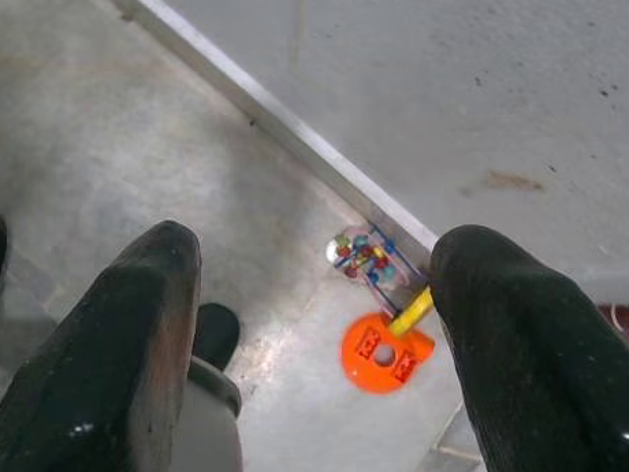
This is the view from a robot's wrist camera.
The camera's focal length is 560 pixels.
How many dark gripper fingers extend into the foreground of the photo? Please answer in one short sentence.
Two dark gripper fingers extend into the foreground.
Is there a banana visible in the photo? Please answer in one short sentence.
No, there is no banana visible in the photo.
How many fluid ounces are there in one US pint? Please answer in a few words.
16 US fluid ounces
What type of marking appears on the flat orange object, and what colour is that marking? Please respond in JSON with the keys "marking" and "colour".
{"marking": "dark characters or symbols", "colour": "black"}
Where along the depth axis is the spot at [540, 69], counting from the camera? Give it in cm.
Around 26.0 cm
